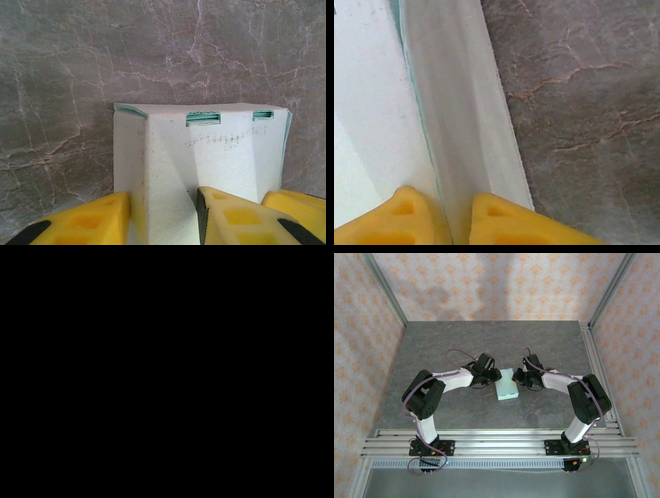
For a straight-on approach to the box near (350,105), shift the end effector 1.1 inches left and 0.9 inches up.
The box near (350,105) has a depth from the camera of 3.9 inches.
